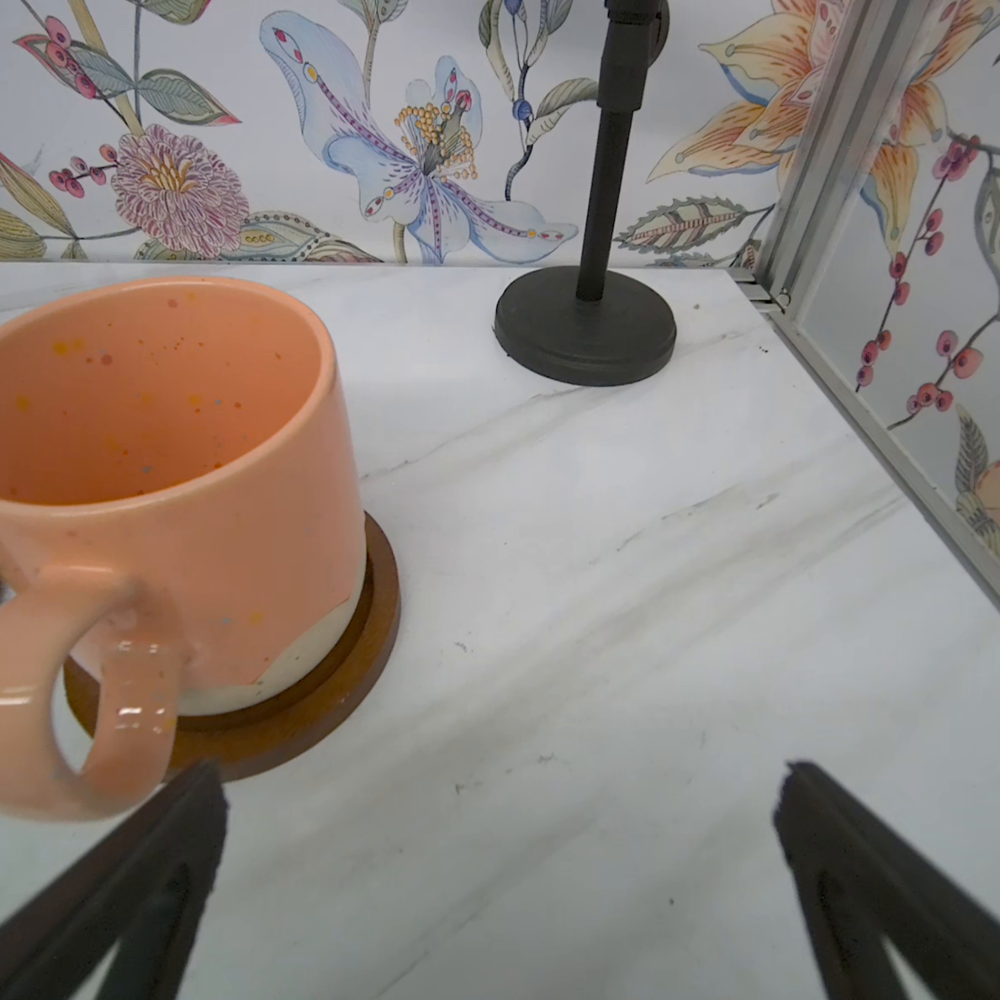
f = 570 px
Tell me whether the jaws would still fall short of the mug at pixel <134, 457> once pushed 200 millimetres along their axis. Nope
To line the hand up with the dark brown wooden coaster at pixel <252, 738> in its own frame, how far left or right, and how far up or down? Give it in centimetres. Left 7.5 centimetres / down 5.1 centimetres
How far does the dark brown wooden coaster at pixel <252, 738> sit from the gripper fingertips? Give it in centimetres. 10.7 centimetres
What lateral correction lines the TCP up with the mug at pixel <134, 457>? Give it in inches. Left 4.7 inches
